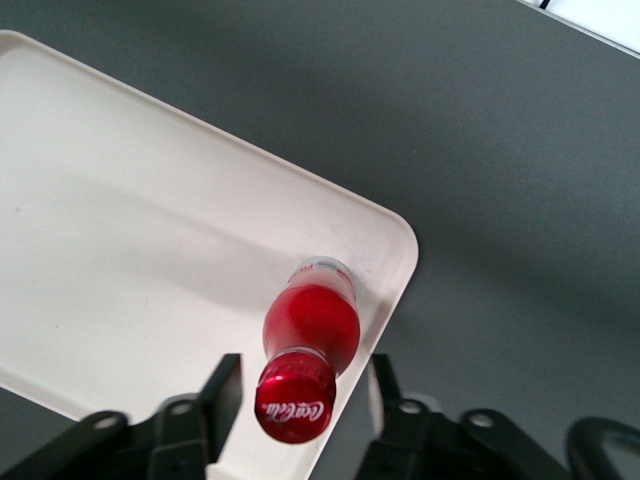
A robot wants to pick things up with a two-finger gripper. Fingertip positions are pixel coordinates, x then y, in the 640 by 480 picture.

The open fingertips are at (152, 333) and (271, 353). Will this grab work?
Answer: No

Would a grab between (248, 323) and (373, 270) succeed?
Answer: No

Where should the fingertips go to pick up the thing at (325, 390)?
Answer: [[240, 359], [360, 380]]

